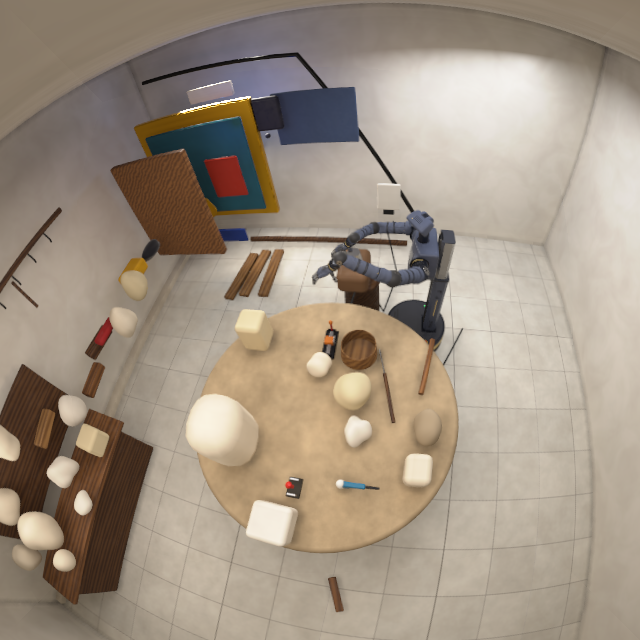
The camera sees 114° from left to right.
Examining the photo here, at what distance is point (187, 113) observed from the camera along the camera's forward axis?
2275 mm

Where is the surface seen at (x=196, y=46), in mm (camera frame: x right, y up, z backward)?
(-1213, 2686, -2189)

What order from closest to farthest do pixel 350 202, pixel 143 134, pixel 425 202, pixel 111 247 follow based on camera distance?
pixel 143 134 → pixel 111 247 → pixel 425 202 → pixel 350 202

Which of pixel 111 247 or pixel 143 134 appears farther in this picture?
pixel 111 247

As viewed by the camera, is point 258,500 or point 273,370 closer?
point 258,500

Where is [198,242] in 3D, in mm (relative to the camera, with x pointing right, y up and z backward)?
(-1235, 788, -3052)

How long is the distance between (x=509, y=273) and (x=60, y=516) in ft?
16.634

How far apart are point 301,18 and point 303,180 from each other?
6.069 ft

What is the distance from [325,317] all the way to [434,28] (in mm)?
2658

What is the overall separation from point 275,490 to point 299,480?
0.160 m

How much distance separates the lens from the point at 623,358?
69.79 inches

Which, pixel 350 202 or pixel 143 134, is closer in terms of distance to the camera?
pixel 143 134

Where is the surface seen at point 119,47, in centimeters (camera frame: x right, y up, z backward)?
(-34.4, 46.7, -33.2)

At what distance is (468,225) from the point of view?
3.510 metres

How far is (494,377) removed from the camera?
8.524 feet

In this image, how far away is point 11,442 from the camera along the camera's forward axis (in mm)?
1336

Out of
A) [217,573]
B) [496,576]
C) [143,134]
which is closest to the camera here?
[496,576]

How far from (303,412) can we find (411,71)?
2953mm

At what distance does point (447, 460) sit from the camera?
63.29 inches

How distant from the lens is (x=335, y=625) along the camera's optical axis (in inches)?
63.66

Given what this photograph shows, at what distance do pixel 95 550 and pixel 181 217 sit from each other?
3.097 metres

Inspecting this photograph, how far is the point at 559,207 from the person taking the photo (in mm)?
2901

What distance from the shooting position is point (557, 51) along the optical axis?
156.1 cm
